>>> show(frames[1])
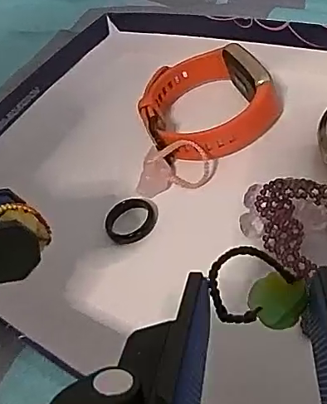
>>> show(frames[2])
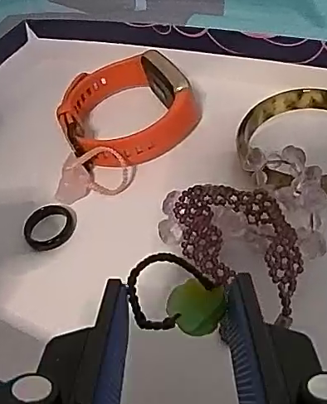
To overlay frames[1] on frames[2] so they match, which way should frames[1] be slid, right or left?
left
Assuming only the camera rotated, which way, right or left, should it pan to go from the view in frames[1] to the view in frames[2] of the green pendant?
right
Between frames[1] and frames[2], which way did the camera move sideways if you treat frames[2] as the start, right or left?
left
